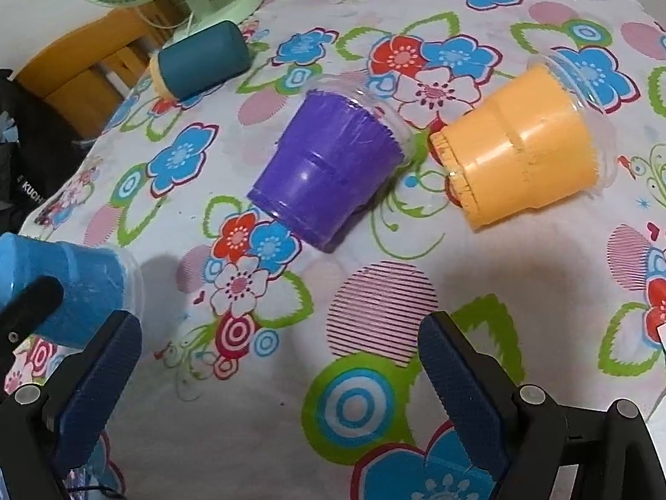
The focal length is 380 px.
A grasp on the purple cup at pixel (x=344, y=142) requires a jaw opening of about 8.1 centimetres.
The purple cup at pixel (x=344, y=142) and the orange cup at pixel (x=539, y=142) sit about 9.5 centimetres from each other.
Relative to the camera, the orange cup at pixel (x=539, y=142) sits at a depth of 13.3 centimetres.
